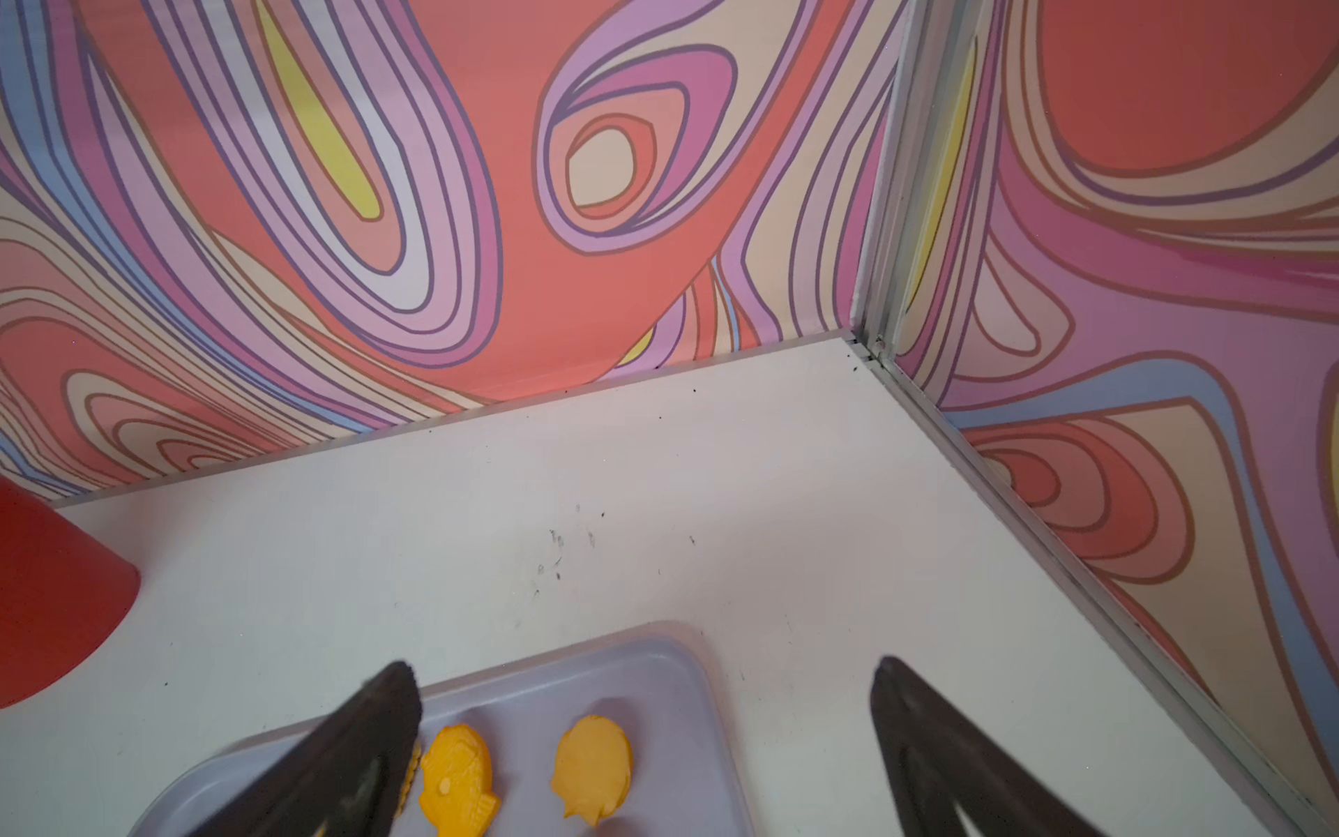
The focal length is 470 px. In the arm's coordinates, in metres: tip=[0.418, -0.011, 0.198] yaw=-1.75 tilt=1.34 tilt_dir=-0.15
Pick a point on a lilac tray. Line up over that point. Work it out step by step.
Lilac tray: pixel (634, 681)
Going straight down, the gripper lands: below the image
Error right in the image ≈ -0.031 m
Error up in the image ≈ 0.080 m
Image right, in the arm's axes = (cos(yaw), sin(yaw)) = (cos(-1.75), sin(-1.75)) = (-0.178, -0.984)
Image up, in the arm's axes = (-sin(yaw), cos(yaw)) = (0.984, -0.178)
Move = error right × image right + error up × image up = -0.031 × (-0.178, -0.984) + 0.080 × (0.984, -0.178) = (0.084, 0.016) m
New position = tip + move = (0.418, -0.011) + (0.084, 0.016) = (0.502, 0.005) m
Distance to move = √(0.084² + 0.016²) = 0.086 m
Lined up already (within 0.02 m)? 0.086 ≥ 0.02, so no
